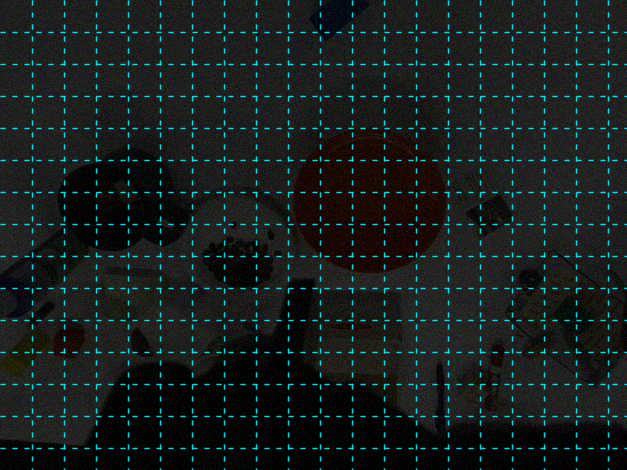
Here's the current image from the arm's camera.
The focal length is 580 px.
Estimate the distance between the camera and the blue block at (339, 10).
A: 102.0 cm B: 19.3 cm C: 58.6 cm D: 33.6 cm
C: 58.6 cm
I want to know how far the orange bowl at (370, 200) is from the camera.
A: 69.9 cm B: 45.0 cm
A: 69.9 cm
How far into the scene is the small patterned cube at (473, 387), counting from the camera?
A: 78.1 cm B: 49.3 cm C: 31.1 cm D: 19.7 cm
A: 78.1 cm
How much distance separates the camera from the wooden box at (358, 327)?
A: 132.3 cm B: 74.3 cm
B: 74.3 cm
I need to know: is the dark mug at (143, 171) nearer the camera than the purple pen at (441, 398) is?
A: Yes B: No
A: Yes
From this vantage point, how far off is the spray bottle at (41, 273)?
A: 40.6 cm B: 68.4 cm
B: 68.4 cm
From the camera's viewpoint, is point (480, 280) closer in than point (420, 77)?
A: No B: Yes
A: No
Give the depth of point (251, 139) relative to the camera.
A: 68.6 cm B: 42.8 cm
A: 68.6 cm
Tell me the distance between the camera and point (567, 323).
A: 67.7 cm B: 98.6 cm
A: 67.7 cm
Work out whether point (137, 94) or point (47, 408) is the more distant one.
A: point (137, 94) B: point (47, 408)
B: point (47, 408)
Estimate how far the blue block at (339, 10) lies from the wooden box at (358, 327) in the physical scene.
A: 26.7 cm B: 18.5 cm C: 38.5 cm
C: 38.5 cm
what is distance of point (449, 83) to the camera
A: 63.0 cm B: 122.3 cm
A: 63.0 cm
